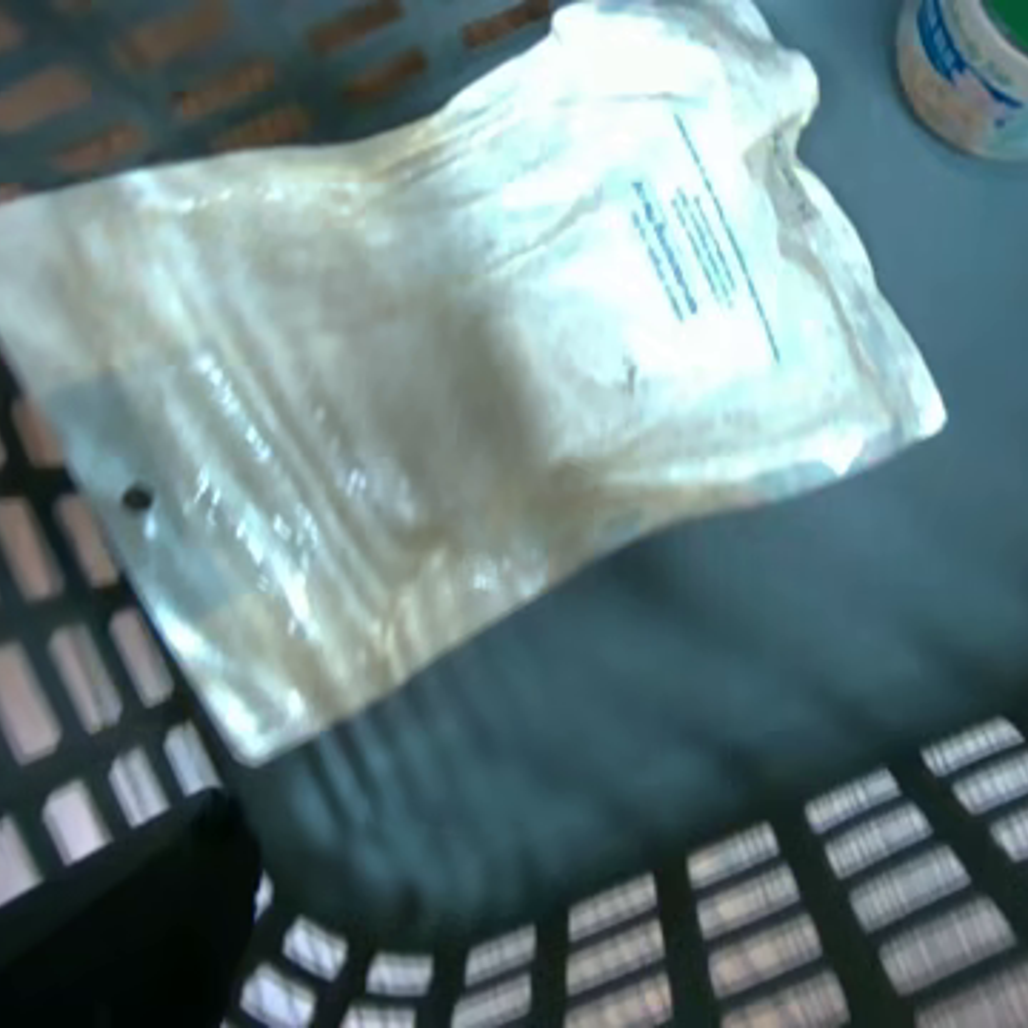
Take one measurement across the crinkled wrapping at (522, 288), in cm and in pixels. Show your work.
Physical size ≈ 21.0 cm
Endpoints: (91, 499), (792, 157)
Apparent size = sqrt((792 - 91)^2 + (499 - 157)^2) = 780 px
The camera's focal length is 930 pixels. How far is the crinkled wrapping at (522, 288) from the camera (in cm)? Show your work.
Distance = focal length * physical size / apparent size = 930 * 21.0 / 780 = 25.0 cm
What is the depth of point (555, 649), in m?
0.28
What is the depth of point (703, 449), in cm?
26.0
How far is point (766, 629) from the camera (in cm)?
27.7
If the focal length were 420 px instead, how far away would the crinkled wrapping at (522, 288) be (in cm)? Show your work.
Distance = focal length * physical size / apparent size = 420 * 21.0 / 780 = 11.3 cm
